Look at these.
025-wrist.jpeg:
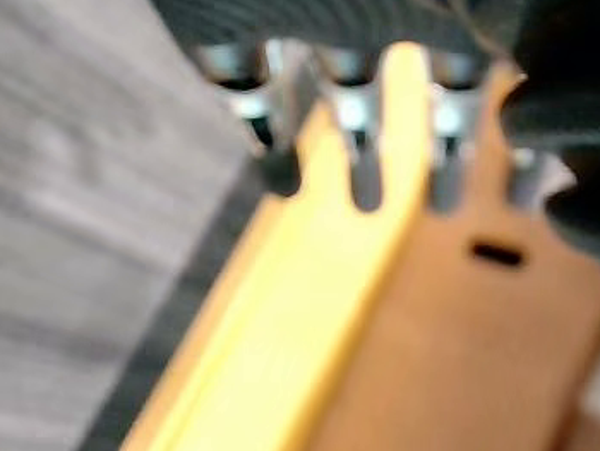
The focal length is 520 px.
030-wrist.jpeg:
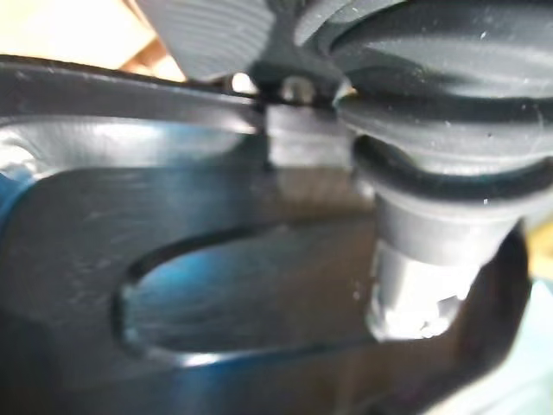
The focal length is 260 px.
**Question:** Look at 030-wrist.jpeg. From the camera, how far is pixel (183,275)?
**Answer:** Around 13 centimetres.

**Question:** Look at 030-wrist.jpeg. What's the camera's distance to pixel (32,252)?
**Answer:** Somewhere near 12 centimetres.

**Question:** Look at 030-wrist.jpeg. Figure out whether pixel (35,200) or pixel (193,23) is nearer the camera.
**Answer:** The closer one is pixel (193,23).

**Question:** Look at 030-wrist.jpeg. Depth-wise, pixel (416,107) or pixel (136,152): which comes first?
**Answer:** Should be pixel (416,107).

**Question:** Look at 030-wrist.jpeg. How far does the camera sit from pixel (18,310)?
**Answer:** Estimated at 13 centimetres.

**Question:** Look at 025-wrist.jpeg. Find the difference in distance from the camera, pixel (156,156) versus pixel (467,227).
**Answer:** 11 centimetres behind.

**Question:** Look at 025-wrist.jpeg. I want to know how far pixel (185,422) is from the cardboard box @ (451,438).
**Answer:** About 26 centimetres.

